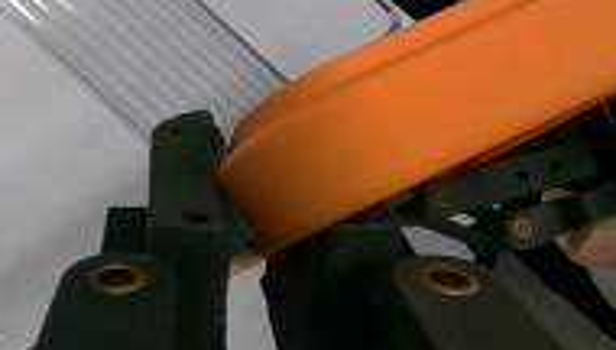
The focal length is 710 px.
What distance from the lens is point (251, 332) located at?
27.9 centimetres

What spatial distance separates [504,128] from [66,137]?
0.226m

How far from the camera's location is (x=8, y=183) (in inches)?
9.86

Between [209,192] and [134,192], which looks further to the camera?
[134,192]

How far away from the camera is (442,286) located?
0.078m

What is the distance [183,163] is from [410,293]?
0.123ft

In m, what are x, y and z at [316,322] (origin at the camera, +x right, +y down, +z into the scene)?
(0.001, 0.018, 0.086)

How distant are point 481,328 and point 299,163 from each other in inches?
1.11

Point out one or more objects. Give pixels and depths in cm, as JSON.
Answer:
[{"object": "case", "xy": [546, 63], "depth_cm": 8.8}]

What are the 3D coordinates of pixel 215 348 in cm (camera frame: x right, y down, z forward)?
(-1.1, 2.0, 8.0)

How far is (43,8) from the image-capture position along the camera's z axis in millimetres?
307

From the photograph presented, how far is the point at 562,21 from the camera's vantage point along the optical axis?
0.088 meters

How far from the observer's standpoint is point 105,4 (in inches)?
13.03

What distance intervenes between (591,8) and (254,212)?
46mm

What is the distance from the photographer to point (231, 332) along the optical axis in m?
0.274

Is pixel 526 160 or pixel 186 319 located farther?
pixel 526 160

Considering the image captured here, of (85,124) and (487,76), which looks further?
(85,124)

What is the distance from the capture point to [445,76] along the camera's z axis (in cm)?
8.6
